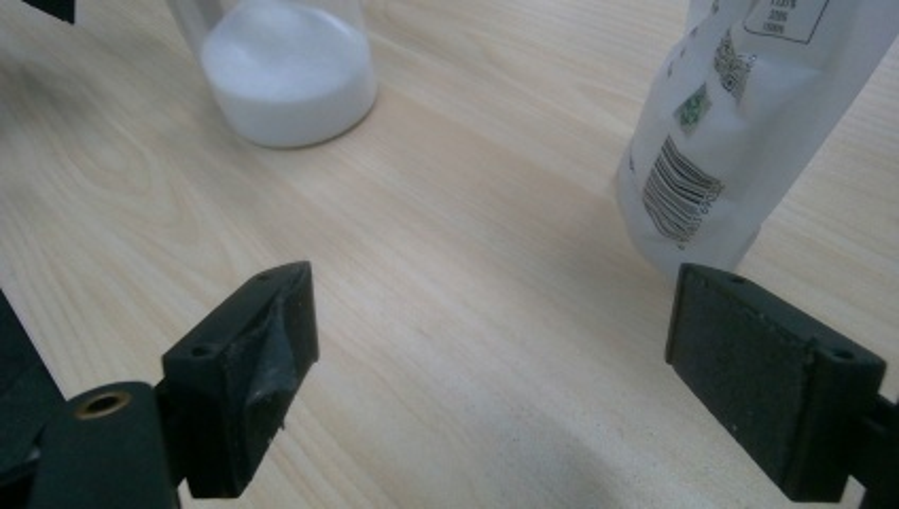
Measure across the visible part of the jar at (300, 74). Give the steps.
True size: about 7.4 cm
Opposite edges: (204, 74), (372, 74)
Size in the image = 372 - 204 = 168 px
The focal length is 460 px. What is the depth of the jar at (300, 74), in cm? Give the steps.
Depth = focal length * true size / size in the image = 460 * 7.4 / 168 = 20.3 cm
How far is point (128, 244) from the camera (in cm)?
19.2
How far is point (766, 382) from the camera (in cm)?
7.1
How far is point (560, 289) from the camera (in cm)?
16.5
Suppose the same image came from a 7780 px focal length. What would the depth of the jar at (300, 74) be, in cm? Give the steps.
Depth = focal length * true size / size in the image = 7780 * 7.4 / 168 = 342.7 cm
